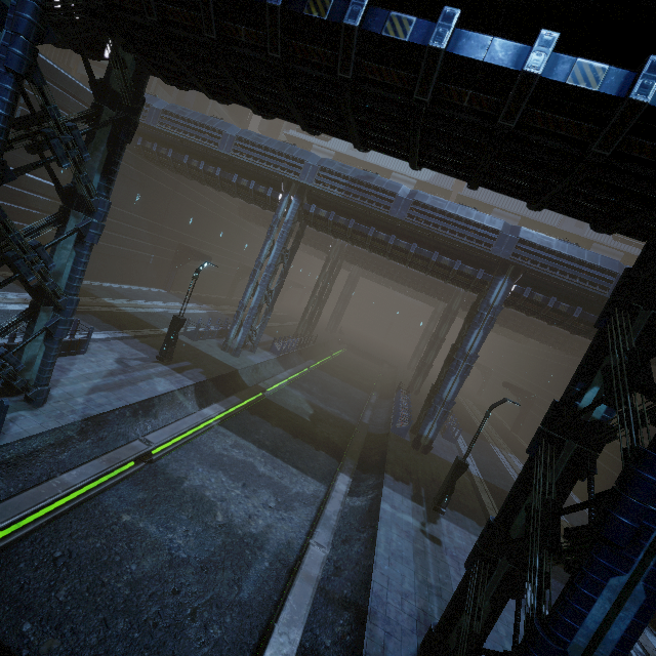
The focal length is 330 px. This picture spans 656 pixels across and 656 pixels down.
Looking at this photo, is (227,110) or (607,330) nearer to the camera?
(607,330)

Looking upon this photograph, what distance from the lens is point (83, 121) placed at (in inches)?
354

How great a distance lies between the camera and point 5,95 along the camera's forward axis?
6.57m

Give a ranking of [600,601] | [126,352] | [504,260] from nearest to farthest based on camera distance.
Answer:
1. [600,601]
2. [126,352]
3. [504,260]

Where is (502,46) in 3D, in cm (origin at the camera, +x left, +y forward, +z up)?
(-242, 454, 389)

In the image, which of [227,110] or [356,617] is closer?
[356,617]

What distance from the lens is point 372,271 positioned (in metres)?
35.4

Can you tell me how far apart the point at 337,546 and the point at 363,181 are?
709 inches

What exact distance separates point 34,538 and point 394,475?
1293cm

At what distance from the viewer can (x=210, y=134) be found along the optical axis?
21562 millimetres

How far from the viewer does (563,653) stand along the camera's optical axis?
4590mm

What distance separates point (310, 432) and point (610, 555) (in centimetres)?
1539

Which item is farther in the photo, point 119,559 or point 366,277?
point 366,277

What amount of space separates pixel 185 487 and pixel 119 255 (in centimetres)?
2243

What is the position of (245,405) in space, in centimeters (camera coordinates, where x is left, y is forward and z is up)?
(455, 1809, -427)

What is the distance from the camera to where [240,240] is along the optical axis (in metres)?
41.8

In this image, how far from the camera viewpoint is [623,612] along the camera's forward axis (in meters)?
4.40

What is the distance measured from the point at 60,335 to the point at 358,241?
15788 millimetres

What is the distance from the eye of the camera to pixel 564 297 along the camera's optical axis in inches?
693

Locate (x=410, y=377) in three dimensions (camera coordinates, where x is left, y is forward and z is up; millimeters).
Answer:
(-10959, 43562, -6602)

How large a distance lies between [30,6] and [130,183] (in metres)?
21.3

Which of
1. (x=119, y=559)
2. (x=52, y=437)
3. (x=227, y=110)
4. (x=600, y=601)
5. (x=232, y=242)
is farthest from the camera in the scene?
(x=227, y=110)

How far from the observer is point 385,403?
1156 inches
